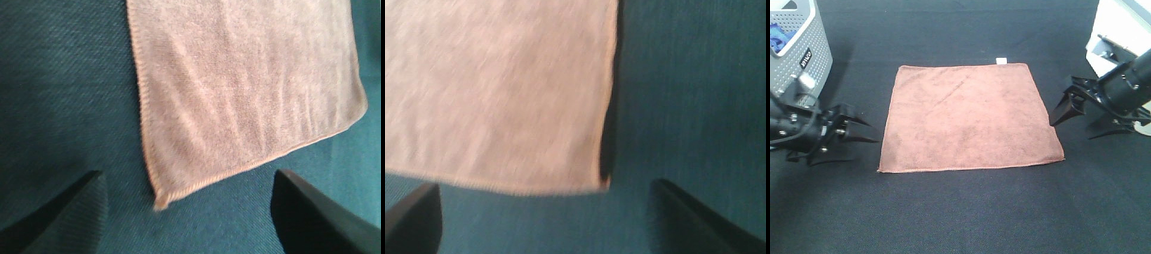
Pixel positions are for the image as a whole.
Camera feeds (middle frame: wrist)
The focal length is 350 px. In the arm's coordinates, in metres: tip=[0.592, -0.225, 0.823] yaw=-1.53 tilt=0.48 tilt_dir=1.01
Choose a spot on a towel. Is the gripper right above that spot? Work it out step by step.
Towel: pixel (464, 65)
Where the gripper would land: (594, 161)
Error right in the image ≈ -0.084 m
Error up in the image ≈ 0.052 m
Image right, in the arm's axes = (cos(yaw), sin(yaw)) = (cos(-1.53), sin(-1.53)) = (0.041, -0.999)
Image up, in the arm's axes = (-sin(yaw), cos(yaw)) = (0.999, 0.041)
Move = error right × image right + error up × image up = -0.084 × (0.041, -0.999) + 0.052 × (0.999, 0.041) = (0.049, 0.086) m
Goal = tip + move = (0.592, -0.225) + (0.049, 0.086) = (0.641, -0.139) m
Length of the move = √(0.049² + 0.086²) = 0.099 m
Lined up (within 0.02 m)? 0.099 ≥ 0.02, so no
